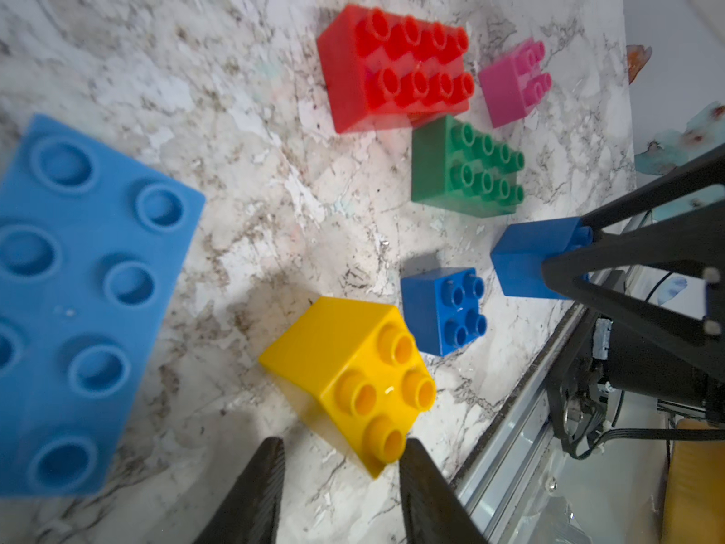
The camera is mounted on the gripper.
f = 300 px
Tell me the distance from the viewpoint to the yellow brick at column 338, row 357. -> Around 78 mm.
Estimate depth: the light-blue brick at column 41, row 306. -> Around 54 mm.
the red brick at column 389, row 70 further than 160 mm from cam
Answer yes or no. -> No.
Are the camera and the spot at column 363, row 525 separated by more than 200 mm? Answer yes or no. -> No.
Which has more distance from the camera: the spot at column 348, row 283 or the spot at column 218, row 263? -> The spot at column 348, row 283.
